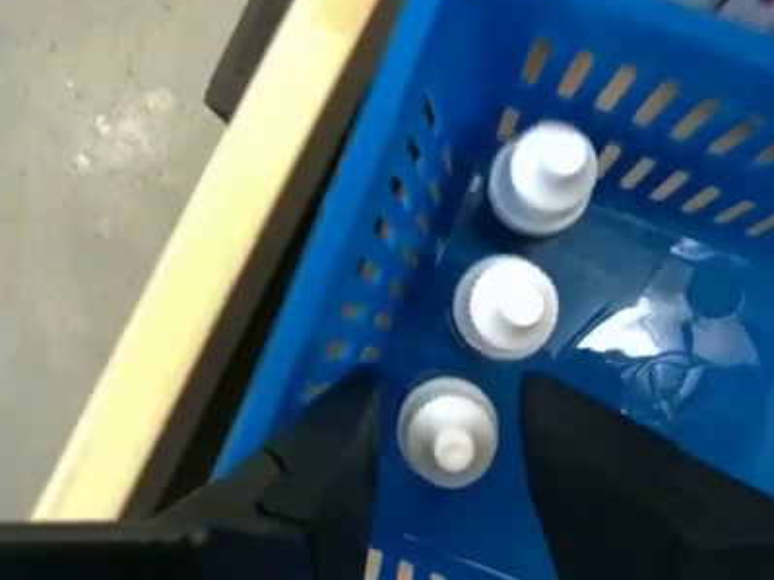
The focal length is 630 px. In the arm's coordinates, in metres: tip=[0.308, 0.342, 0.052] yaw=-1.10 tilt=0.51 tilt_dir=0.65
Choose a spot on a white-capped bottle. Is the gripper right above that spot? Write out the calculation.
White-capped bottle: pixel (449, 427)
Going straight down, the gripper lands at: (451, 393)
Error right in the picture ~ 0.000 m
Error up in the picture ~ -0.005 m
Picture right, in the arm's axes = (cos(yaw), sin(yaw)) = (cos(-1.10), sin(-1.10)) = (0.454, -0.891)
Picture up, in the arm's axes = (-sin(yaw), cos(yaw)) = (0.891, 0.454)
Move = error right * picture right + error up * picture up = 0.000 * (0.454, -0.891) + (-0.005) * (0.891, 0.454) = (-0.004, -0.002) m
New position = tip + move = (0.308, 0.342) + (-0.004, -0.002) = (0.304, 0.340) m
Length of the move = sqrt((-0.004)**2 + (-0.002)**2) = 0.004 m
Lined up (within 0.02 m)? 0.004 < 0.02, so yes
